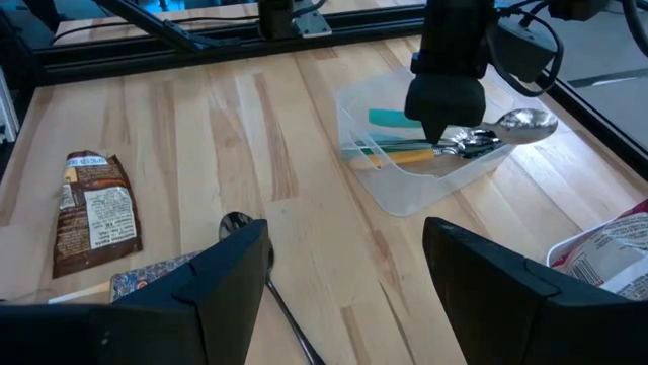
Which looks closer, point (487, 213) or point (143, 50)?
point (487, 213)

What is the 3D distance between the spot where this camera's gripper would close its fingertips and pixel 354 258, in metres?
0.222

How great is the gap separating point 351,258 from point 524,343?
26.4cm

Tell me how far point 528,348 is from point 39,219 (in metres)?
0.430

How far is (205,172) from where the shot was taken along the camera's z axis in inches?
15.03

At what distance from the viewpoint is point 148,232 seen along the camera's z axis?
0.332m

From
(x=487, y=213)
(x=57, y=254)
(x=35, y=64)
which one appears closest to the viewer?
(x=57, y=254)

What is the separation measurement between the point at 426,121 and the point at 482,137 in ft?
0.490

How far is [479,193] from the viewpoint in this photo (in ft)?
1.237

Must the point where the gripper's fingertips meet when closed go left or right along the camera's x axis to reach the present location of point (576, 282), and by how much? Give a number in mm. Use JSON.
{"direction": "right", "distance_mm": 40}

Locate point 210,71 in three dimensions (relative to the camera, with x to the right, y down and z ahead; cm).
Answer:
(-17.2, -16.8, 50.5)

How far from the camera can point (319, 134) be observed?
1.400 ft

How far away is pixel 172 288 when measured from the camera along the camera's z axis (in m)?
0.062

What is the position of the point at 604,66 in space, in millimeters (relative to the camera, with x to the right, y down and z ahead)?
(1834, -737, 2105)

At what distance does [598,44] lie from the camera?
7.468 feet

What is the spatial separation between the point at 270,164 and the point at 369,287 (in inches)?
7.09

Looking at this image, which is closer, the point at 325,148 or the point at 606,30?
the point at 325,148

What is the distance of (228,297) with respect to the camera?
0.235 feet

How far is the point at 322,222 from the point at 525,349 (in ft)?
0.942

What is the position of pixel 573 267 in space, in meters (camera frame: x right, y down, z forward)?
(0.188, 0.064, 0.242)

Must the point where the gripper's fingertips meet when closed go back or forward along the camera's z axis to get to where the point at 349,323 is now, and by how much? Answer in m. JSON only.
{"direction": "forward", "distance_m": 0.176}

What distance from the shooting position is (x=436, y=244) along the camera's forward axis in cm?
9.7

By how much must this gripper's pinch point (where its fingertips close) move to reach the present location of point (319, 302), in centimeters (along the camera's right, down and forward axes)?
(-1.3, 9.1, 18.6)

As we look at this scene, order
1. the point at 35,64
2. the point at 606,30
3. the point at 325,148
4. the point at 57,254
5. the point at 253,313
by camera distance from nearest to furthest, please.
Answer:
the point at 253,313 < the point at 57,254 < the point at 325,148 < the point at 35,64 < the point at 606,30

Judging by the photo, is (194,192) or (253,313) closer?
(253,313)

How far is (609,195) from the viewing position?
1.250 ft

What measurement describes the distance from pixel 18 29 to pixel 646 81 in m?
2.902
